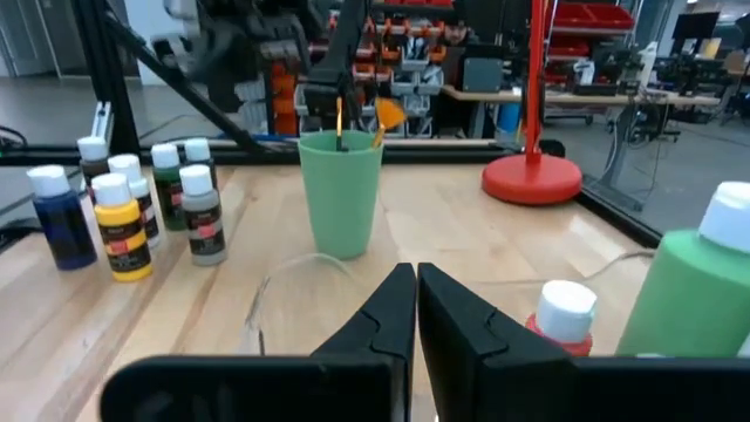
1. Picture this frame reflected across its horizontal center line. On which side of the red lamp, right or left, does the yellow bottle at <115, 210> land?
left
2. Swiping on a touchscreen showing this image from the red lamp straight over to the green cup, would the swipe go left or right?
left
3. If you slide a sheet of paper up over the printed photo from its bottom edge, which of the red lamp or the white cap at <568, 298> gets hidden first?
the white cap
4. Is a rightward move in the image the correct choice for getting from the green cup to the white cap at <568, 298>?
yes
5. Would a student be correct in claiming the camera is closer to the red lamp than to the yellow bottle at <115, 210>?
no
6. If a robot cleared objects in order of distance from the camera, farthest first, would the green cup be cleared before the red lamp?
no
